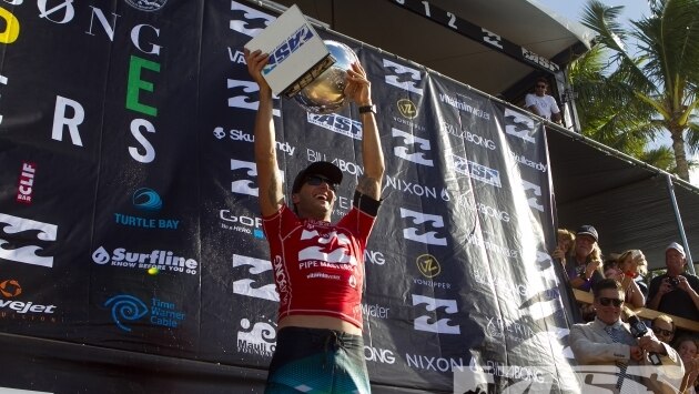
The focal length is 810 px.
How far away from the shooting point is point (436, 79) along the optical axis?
22.0 ft

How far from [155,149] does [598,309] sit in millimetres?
3159

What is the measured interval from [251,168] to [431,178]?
62.1 inches

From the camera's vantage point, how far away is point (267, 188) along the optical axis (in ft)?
13.0

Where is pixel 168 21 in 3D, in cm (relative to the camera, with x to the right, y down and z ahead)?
(-116, -112, 516)

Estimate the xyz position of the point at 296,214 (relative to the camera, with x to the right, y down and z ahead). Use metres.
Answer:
(-0.27, 0.09, 4.13)

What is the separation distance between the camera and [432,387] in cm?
507

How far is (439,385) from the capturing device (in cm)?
512

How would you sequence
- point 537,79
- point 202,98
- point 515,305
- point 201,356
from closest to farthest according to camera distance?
1. point 201,356
2. point 202,98
3. point 515,305
4. point 537,79

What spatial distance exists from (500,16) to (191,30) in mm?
4994

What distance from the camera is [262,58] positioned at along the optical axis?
13.0 ft

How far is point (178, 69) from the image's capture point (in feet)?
16.6

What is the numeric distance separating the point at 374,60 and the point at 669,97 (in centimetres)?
1299

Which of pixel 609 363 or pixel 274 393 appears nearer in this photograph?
pixel 274 393

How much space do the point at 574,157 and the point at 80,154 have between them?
5.68 meters

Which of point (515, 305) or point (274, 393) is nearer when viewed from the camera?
point (274, 393)

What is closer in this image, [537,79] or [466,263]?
[466,263]

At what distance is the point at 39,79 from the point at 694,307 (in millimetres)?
5903

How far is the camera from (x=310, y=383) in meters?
3.38

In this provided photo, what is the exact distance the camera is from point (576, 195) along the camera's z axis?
32.5ft

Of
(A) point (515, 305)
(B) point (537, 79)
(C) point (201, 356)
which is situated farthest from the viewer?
(B) point (537, 79)

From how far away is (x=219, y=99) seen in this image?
5.12 m

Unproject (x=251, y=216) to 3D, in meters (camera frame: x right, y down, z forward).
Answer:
(-0.59, 0.12, 4.89)
